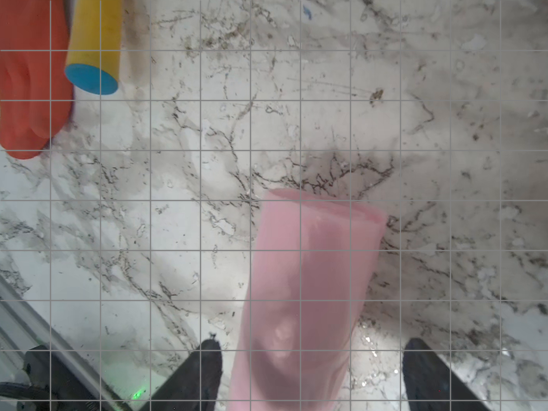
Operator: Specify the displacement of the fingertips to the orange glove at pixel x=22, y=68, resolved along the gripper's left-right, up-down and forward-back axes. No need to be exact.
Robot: 222 millimetres left, then 87 millimetres up, then 163 millimetres forward
